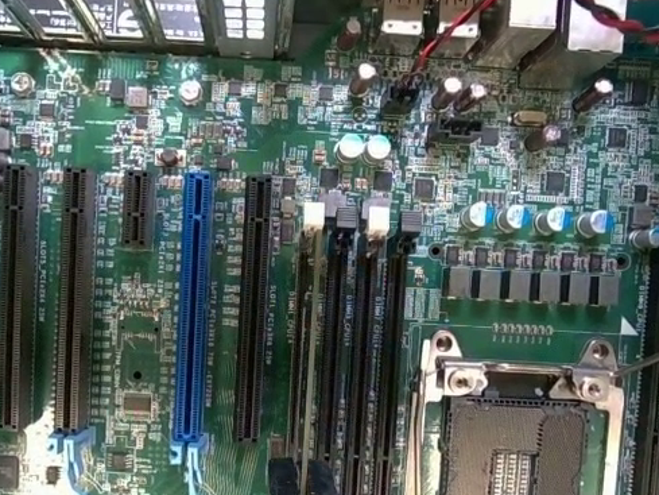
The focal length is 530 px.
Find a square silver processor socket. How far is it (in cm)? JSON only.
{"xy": [514, 468], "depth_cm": 18.7}
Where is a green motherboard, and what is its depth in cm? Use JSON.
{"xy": [138, 347], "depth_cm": 18.5}
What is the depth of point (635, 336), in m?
0.19
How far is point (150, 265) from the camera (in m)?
0.18
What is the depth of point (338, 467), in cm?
18.5
